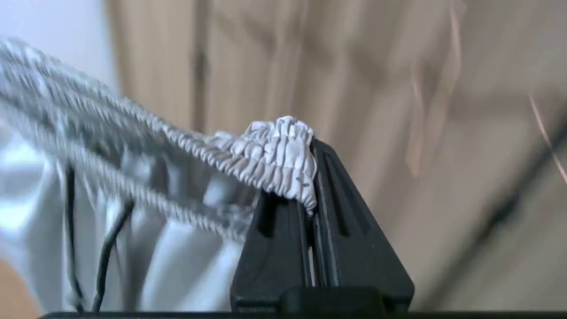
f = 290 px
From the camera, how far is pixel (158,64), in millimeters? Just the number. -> 1191
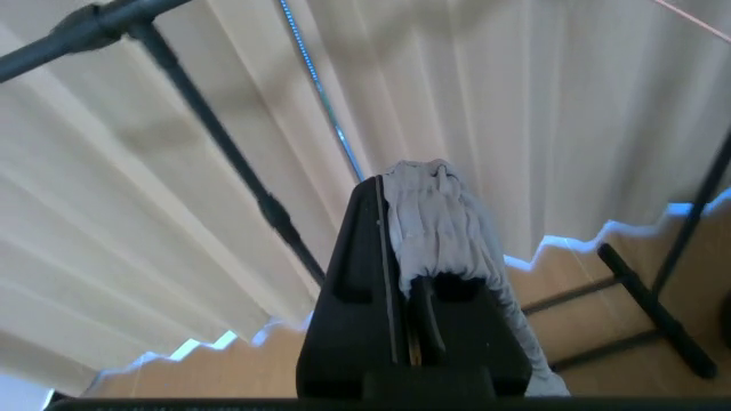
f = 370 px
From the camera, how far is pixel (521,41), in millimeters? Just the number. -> 688
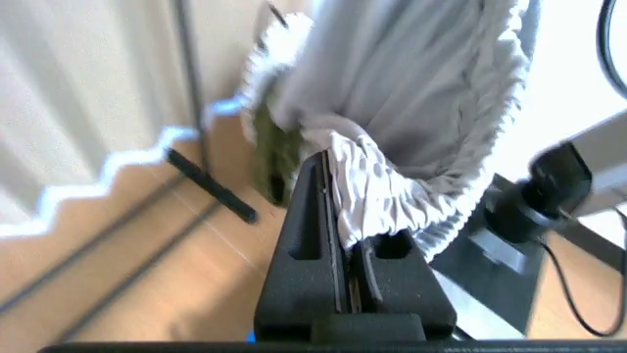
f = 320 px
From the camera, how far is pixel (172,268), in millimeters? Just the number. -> 876
